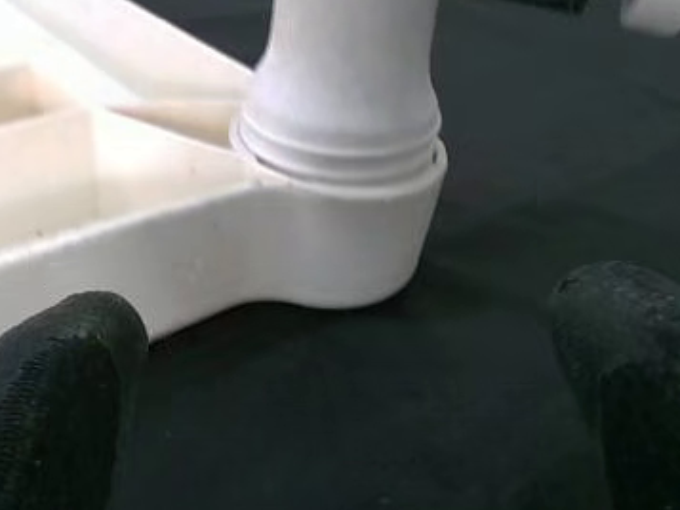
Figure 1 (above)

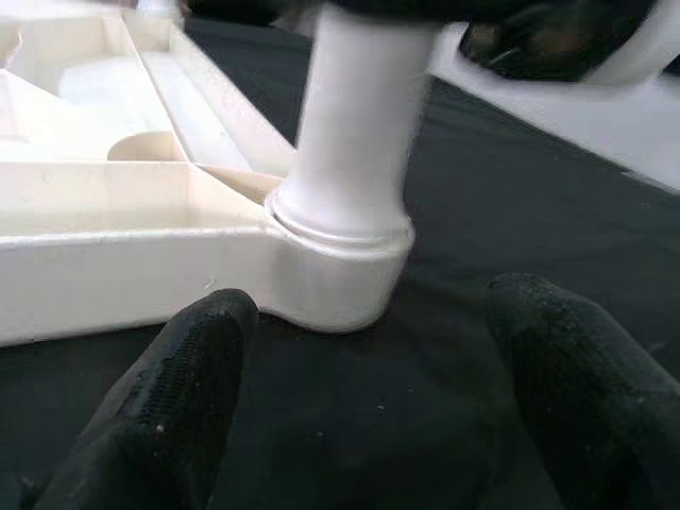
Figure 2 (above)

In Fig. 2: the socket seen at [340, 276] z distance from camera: 150 mm.
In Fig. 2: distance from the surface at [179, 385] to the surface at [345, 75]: 96 mm.
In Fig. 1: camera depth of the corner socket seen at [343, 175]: 174 mm.
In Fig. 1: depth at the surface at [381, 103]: 170 mm.
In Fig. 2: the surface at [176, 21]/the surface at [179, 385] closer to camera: The surface at [179, 385].
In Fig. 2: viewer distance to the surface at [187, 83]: 361 mm.
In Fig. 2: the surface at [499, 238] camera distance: 272 mm.
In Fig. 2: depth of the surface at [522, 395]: 82 mm.
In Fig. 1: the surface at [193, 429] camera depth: 164 mm.
